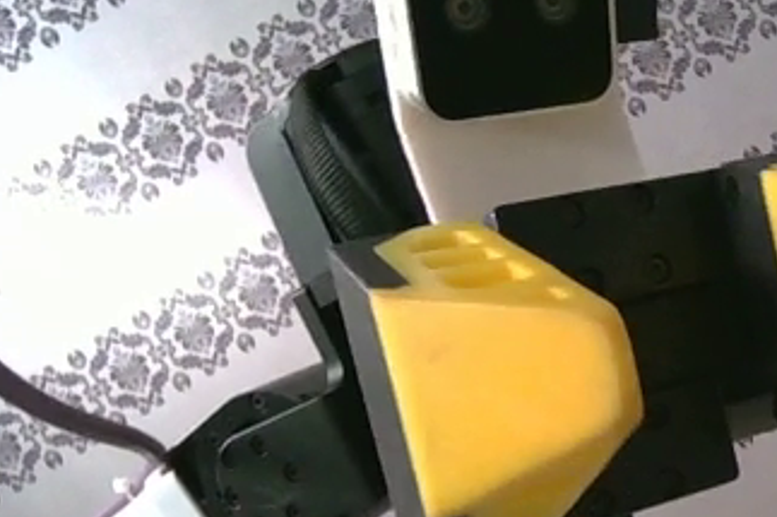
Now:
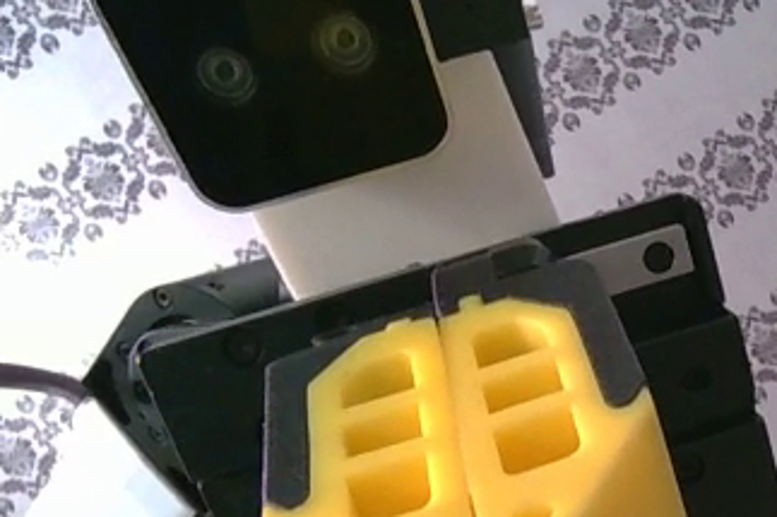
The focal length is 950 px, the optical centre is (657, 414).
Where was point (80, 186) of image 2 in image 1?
[139, 144]
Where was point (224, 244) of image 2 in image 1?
hidden
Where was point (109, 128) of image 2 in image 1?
[171, 87]
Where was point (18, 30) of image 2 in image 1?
out of view
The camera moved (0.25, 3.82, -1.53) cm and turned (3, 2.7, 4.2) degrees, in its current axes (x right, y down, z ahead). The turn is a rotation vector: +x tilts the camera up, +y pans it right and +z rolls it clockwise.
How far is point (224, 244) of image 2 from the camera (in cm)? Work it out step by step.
In image 1: hidden, so can't triangulate
Estimated depth ≈ 74.2 cm
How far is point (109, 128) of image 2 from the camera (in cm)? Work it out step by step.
In image 1: (171, 87)
Lens distortion: small
With the camera's turn undone = (171, 87) rotated by (-3, -2.7, -4.2) degrees = (100, 172)
Disparity in y = 172 - 128 = 44 px
Pixels from centre = 172 - 414 = -242 px
Depth = (focal length × move down - pixels from centre × move ahead) / disparity = (950 × 3.82 - (-242) × (-1.53)) / 44 = (3629 - 370.26) / 44 = 3258.74 / 44 = 74.1 cm
